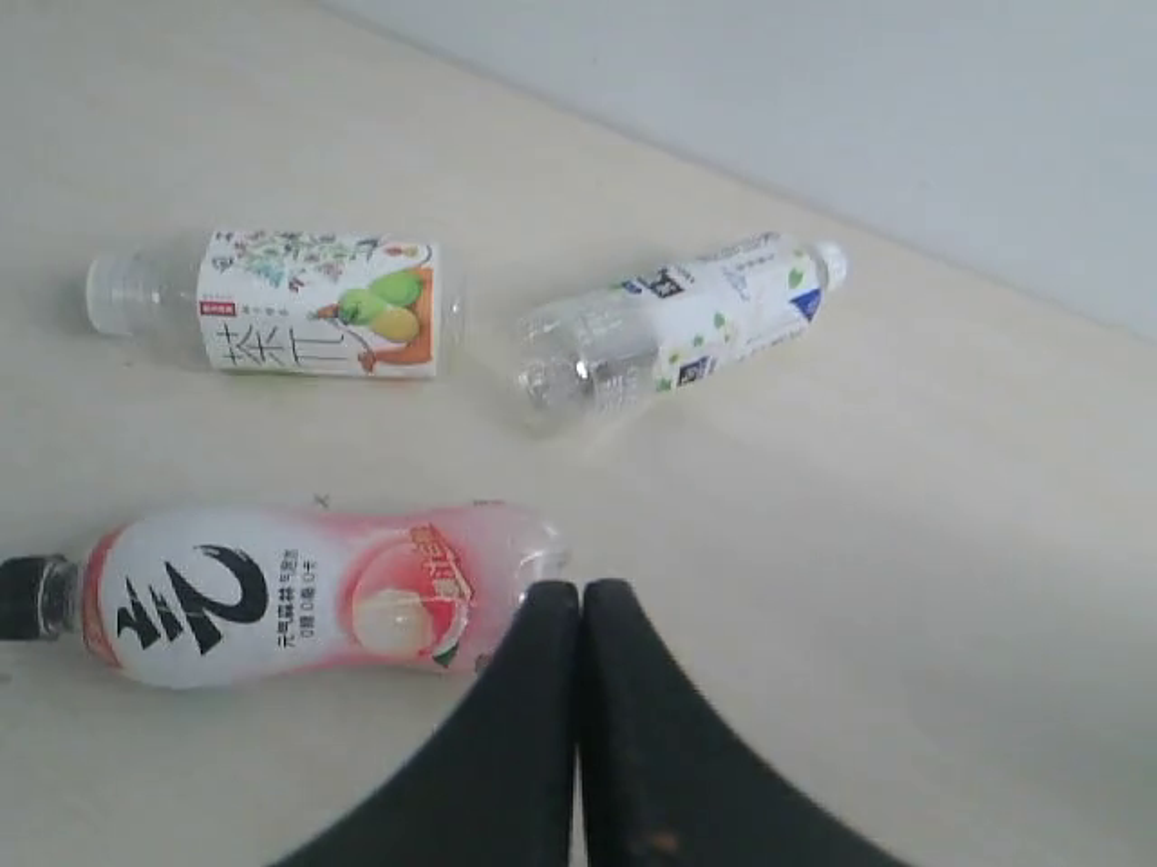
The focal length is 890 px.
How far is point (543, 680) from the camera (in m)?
0.089
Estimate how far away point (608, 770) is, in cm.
8.0
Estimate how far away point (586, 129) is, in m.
0.689
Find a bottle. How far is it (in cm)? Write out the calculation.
Location: (199, 596)
Edges: (278, 512), (288, 670)
Span in pixels = √((288 - 278)² + (670 - 512)²) = 158 px
Real span ≈ 5.9 cm
Depth = focal length × real span / span in pixels = 890 × 5.9 / 158 = 33.2 cm
